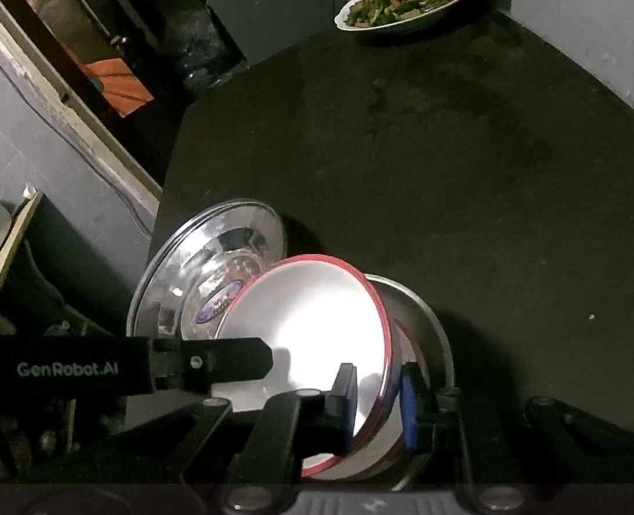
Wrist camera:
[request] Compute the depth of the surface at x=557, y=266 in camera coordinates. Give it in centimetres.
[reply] 22.3 cm
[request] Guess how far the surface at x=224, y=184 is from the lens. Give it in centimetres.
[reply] 45.9 cm
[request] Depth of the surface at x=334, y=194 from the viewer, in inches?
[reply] 14.0 in
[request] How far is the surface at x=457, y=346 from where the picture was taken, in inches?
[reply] 8.9 in
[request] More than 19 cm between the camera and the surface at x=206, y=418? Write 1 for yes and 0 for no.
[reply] 0
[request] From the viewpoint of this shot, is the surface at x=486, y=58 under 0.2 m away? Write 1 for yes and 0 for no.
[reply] 0
